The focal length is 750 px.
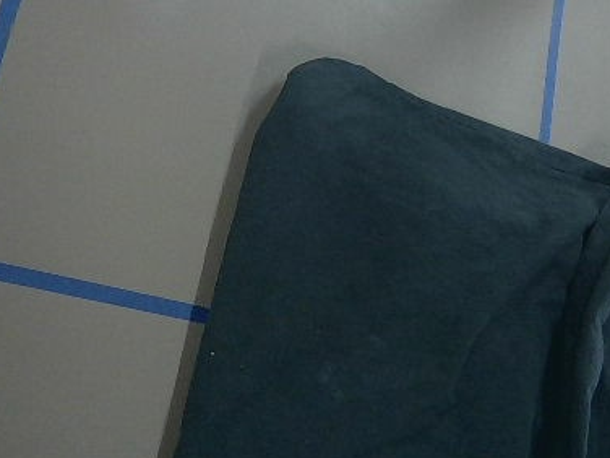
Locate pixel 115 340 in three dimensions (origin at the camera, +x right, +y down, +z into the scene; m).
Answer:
(-0.110, 0.064, 0.446)

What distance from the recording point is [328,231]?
0.496 m

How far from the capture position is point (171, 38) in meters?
0.481

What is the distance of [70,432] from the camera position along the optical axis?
430 mm

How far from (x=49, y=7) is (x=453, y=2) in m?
0.299

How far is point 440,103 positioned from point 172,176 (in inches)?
8.39

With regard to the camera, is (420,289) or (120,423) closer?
(120,423)

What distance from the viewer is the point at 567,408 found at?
547 mm

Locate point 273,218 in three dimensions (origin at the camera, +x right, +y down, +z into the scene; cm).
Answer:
(-2.0, -0.7, 48.0)

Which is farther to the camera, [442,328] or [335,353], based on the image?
[442,328]

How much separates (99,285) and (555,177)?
349 mm

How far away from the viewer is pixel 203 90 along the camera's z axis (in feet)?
1.595

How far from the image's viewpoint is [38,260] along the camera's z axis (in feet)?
1.424

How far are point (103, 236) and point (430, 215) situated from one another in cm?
22.3

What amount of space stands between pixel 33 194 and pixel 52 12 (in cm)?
11.2

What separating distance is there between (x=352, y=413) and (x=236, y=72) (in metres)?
0.235

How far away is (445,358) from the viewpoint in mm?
520

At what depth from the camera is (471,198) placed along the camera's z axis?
544 millimetres

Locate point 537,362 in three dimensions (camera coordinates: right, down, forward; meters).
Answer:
(0.168, 0.096, 0.547)

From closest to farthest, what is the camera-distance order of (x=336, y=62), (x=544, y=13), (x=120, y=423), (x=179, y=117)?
1. (x=120, y=423)
2. (x=179, y=117)
3. (x=336, y=62)
4. (x=544, y=13)

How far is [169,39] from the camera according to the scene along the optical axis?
481 mm

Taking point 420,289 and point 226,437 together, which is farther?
point 420,289

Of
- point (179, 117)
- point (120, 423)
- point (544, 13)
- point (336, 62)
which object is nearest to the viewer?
point (120, 423)
